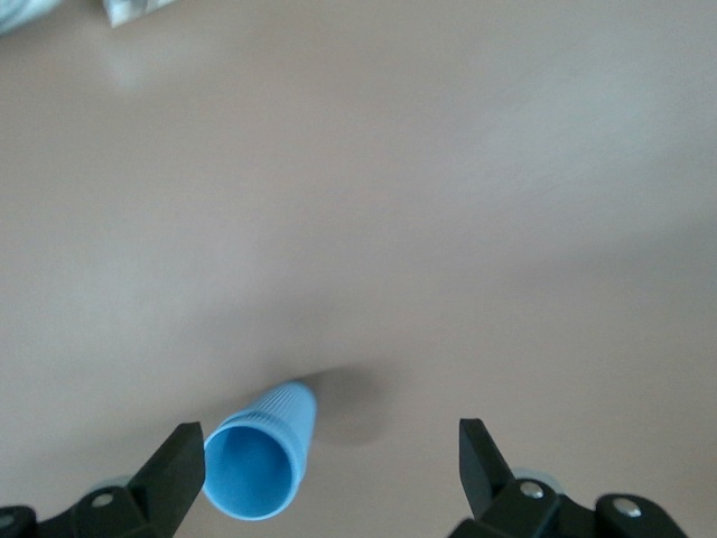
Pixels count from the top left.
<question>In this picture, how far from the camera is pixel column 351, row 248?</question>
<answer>17.3 in</answer>
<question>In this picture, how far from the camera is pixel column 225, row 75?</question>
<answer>17.1 in</answer>
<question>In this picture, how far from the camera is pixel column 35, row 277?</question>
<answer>18.9 in</answer>
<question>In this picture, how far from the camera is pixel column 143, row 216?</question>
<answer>18.1 in</answer>
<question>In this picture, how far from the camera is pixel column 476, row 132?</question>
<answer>16.3 in</answer>
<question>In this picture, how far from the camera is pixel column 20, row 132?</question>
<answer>18.3 in</answer>
